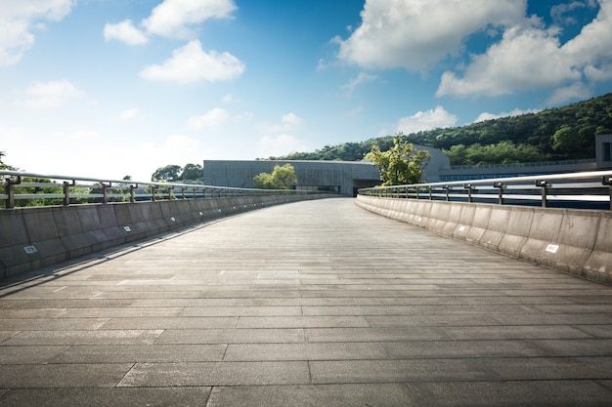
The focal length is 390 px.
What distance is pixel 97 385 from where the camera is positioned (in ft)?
9.75

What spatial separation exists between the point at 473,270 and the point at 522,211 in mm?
2269

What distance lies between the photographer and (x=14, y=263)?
6789 mm

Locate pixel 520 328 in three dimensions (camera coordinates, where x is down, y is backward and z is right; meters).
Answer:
(1.32, -4.14, 2.27)

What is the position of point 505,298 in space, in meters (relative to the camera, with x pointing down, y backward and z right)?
(1.29, -5.34, 2.72)

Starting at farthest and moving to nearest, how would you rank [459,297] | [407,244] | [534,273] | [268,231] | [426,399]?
[268,231]
[407,244]
[534,273]
[459,297]
[426,399]

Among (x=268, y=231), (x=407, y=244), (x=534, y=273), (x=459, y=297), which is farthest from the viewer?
(x=268, y=231)

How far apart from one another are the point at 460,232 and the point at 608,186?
18.6 ft

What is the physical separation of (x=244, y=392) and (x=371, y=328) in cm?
175

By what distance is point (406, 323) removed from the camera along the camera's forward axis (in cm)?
433

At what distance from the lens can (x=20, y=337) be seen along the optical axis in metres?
3.96

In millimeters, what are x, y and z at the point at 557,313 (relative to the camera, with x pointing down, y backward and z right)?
(1305, -4629, 2974)

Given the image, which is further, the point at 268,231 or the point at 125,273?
the point at 268,231

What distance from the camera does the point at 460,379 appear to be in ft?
9.95

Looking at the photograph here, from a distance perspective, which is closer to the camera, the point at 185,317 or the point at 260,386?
the point at 260,386

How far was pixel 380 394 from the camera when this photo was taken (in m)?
2.81

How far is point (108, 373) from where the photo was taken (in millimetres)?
3164

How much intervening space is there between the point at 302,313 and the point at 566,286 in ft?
13.6

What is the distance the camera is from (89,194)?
10141mm

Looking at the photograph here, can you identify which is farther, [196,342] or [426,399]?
[196,342]

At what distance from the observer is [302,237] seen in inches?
510

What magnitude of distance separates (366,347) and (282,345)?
2.60 feet

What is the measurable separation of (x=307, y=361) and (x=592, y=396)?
2.09m
